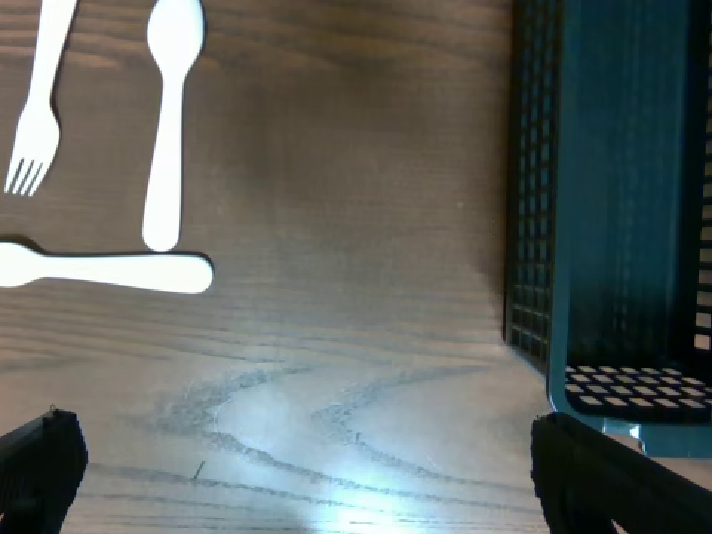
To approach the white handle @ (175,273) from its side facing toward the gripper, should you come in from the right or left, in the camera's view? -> Right.
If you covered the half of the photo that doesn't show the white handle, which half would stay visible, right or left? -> Left.
